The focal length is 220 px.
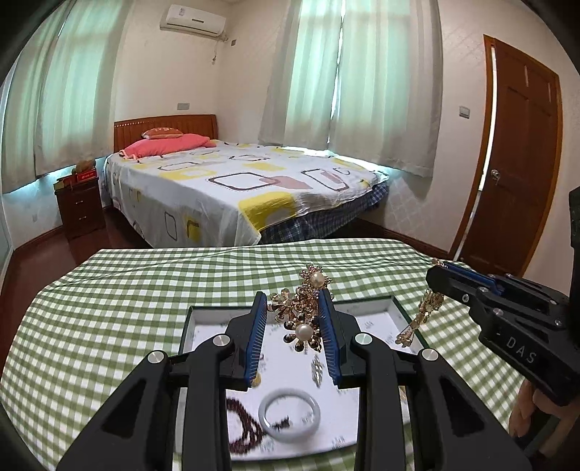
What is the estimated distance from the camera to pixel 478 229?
1.299 m

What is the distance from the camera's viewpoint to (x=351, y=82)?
56.07 inches

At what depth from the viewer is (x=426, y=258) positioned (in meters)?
0.612

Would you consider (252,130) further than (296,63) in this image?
Yes

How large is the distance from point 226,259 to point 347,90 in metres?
1.728

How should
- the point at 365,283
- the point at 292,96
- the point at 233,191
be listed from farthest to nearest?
the point at 292,96
the point at 233,191
the point at 365,283

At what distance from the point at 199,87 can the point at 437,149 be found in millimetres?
2695

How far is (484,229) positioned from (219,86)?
3.284 metres

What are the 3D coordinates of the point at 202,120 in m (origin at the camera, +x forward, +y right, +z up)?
(2.309, -1.133, 1.524)

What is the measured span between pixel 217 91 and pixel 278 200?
2.661 metres

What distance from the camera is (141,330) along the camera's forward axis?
0.268 m

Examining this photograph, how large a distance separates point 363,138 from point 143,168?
5.133 feet

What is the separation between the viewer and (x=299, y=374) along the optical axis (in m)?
0.251

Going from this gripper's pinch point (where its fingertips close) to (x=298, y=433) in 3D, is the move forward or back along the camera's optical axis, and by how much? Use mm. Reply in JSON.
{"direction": "forward", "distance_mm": 46}

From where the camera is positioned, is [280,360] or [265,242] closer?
[280,360]

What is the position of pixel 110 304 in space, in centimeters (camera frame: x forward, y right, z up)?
(29.1, -33.3, -11.3)

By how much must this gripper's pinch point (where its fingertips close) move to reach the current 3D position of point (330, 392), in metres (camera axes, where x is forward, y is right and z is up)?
(0.098, 0.047, -0.152)

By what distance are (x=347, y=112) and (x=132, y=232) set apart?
6.601 ft

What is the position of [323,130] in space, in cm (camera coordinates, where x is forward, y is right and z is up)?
(174.0, 26.4, 97.1)

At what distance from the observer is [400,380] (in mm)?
63

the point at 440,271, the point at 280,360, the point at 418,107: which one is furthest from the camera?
the point at 418,107

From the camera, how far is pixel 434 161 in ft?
4.511

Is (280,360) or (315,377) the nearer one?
(315,377)

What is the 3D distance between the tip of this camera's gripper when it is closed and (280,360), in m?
0.186

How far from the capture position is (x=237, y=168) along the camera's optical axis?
1011mm

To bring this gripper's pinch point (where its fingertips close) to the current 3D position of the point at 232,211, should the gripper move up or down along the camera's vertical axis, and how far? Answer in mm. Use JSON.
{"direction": "up", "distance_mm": 117}

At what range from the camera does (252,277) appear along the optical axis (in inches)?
16.46
